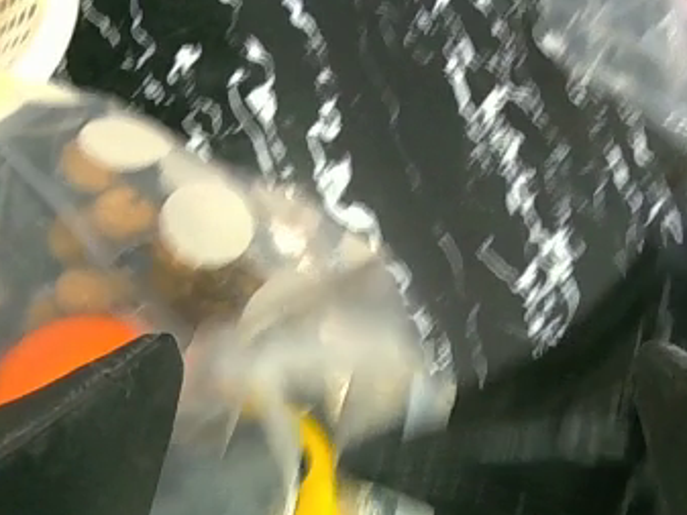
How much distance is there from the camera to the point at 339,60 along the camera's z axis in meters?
0.484

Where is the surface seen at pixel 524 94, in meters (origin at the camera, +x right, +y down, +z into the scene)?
(0.130, -0.117, 0.559)

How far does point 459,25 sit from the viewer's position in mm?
534

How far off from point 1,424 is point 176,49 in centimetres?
35.9

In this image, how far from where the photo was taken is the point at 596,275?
0.584 metres

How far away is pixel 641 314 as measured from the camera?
0.189 meters

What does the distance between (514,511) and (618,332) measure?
63mm

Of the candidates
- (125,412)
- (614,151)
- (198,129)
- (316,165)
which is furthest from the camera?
(614,151)

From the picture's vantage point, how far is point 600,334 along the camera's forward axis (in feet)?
0.663

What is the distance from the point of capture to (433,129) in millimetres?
516

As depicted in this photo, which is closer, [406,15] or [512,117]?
[406,15]

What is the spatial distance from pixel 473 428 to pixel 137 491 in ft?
0.360

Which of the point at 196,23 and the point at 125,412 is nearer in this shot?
the point at 125,412

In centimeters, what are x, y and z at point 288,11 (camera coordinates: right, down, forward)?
(-3.1, -14.4, 46.9)

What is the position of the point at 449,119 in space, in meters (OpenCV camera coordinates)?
(0.071, -0.092, 0.523)

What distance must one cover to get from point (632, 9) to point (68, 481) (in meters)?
0.532

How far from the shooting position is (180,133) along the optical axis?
0.432 metres

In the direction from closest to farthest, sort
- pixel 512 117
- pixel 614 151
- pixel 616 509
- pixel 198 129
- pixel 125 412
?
pixel 125 412 < pixel 616 509 < pixel 198 129 < pixel 512 117 < pixel 614 151

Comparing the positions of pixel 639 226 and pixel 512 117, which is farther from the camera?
pixel 639 226

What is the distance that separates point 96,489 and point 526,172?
0.479 m

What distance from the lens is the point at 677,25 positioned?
1.752ft

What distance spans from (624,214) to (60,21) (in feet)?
1.442

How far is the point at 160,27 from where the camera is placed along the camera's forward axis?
430 mm
